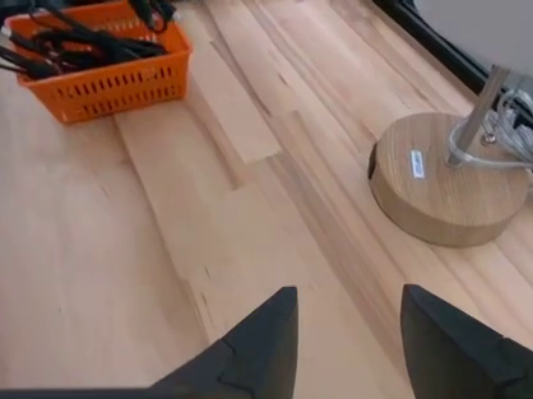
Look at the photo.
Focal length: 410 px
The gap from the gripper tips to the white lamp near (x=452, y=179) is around 284 mm.
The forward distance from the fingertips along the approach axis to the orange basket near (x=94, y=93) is 308 mm.
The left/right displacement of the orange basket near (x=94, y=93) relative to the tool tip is 216 mm left.
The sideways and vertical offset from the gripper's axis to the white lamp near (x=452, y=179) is 110 mm right and 28 mm down.
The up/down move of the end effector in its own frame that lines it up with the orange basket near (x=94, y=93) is 42 mm up.
